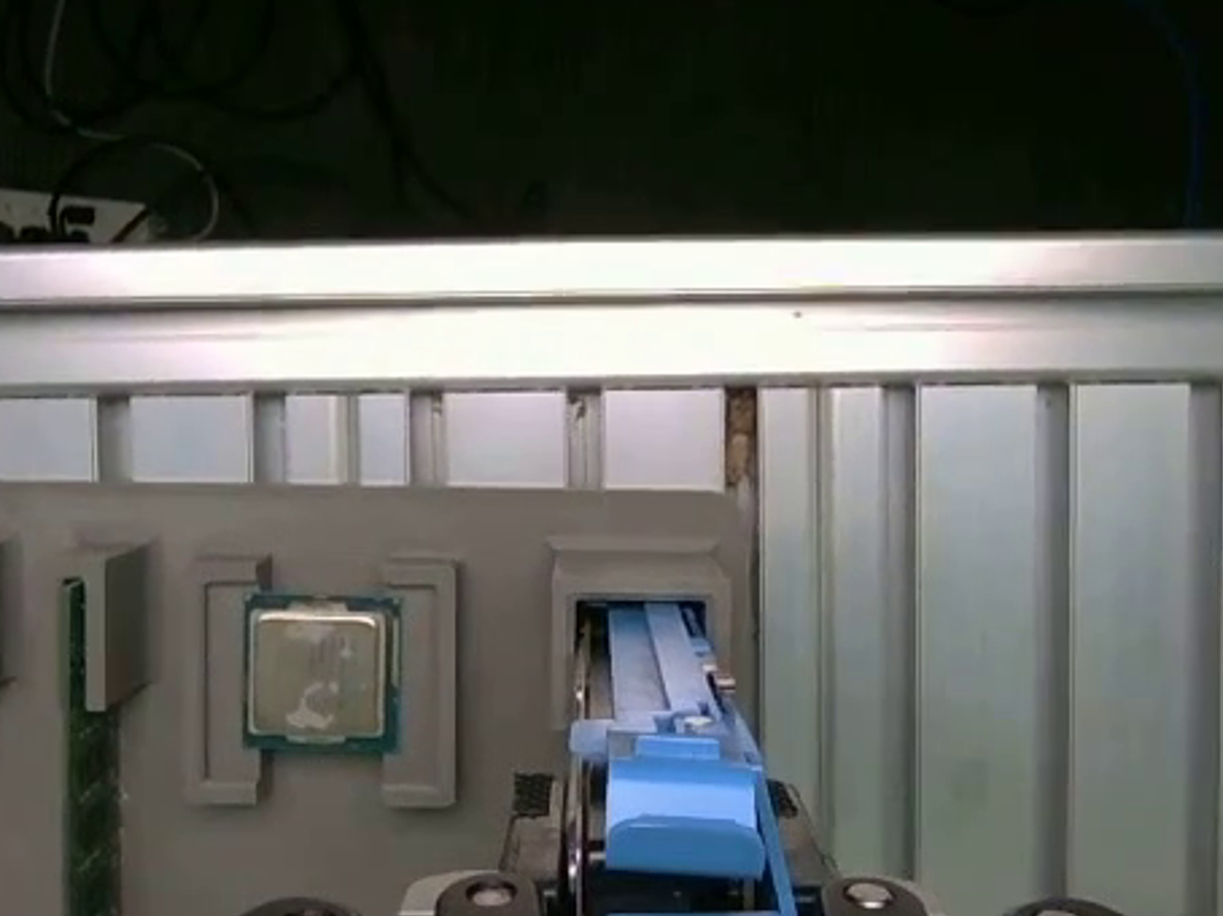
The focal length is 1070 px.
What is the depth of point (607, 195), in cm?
109.4
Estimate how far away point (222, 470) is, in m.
0.27
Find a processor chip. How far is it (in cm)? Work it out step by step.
Location: (321, 653)
Edges: (318, 747), (323, 599)
Span in pixels = √((323 − 318)² + (747 − 599)²) = 148 px
Actual span ≈ 3.6 cm
Distance = focal length × actual span / span in pixels = 1070 × 3.6 / 148 = 26.0 cm
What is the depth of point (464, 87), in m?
1.09
